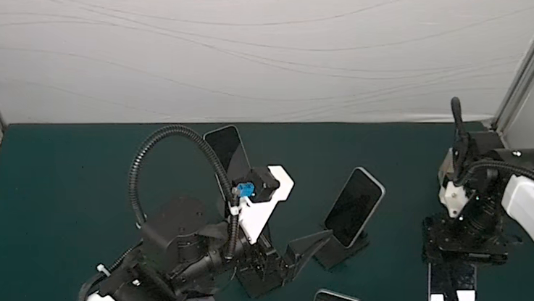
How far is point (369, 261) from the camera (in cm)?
101.9
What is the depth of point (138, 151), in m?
0.508
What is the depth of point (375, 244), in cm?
103.0
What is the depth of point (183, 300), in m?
0.586
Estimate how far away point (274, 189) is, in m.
0.585
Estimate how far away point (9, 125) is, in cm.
125.4
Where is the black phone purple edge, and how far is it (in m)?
(359, 191), 0.940 m
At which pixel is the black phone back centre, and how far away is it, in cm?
(224, 146), 102.0 cm
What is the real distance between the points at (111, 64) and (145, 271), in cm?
65.3
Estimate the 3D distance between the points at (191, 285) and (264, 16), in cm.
61.7
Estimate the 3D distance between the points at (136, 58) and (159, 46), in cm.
6.3
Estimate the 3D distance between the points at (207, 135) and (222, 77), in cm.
20.9
